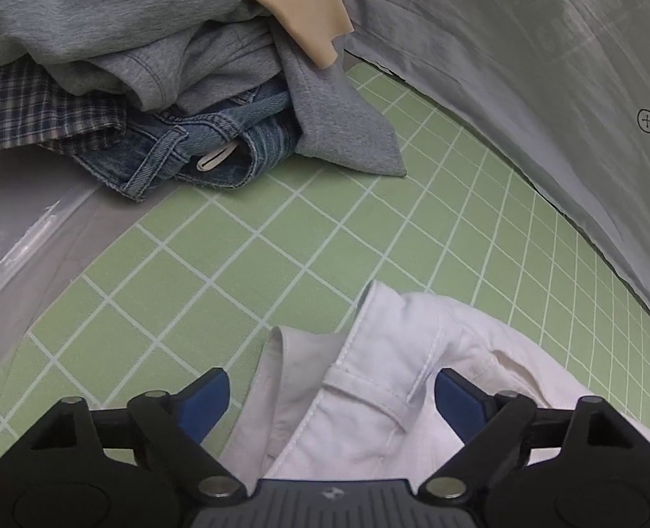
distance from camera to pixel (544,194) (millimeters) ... 388
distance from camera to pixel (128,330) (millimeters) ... 179
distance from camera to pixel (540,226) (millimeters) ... 357
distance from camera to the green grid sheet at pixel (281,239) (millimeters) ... 239
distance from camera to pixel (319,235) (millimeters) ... 251
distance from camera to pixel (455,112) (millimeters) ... 393
